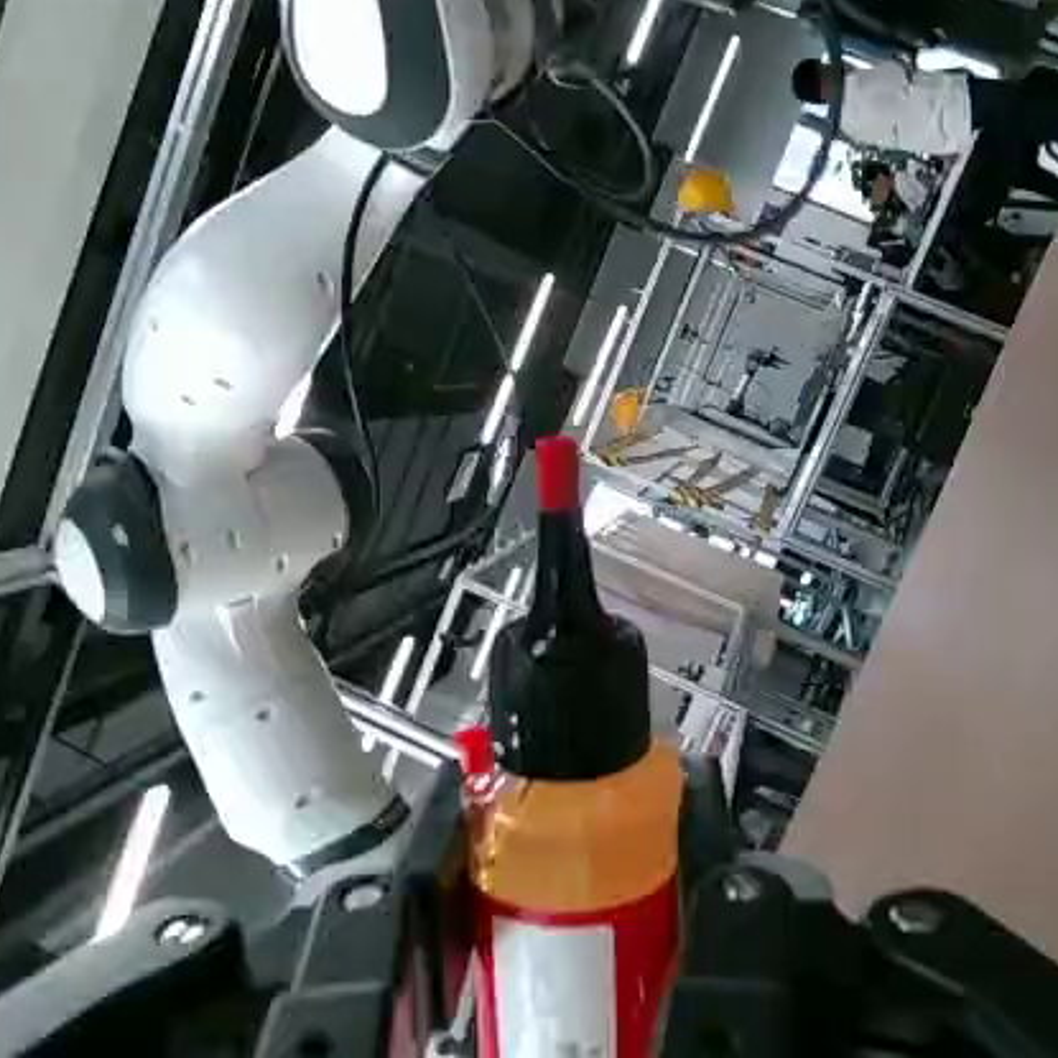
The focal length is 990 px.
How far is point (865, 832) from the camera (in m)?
0.898
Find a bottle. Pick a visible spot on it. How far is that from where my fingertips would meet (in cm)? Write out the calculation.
Where the fingertips would meet: pixel (586, 796), depth ≈ 15.6 cm
Bottle: pixel (572, 817), depth ≈ 12.3 cm
Ahead = object depth − fingertip depth = 12.3 − 15.6 = -3.3 cm
Right of the fingertips ≈ 0.0 cm
Down from the fingertips ≈ -0.9 cm
Distance = √(ahead² + right² + down²) = √((-3.3)² + 0.0² + (-0.9)²) = 3.4 cm
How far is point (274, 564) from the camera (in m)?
0.596
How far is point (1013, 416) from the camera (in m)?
1.023
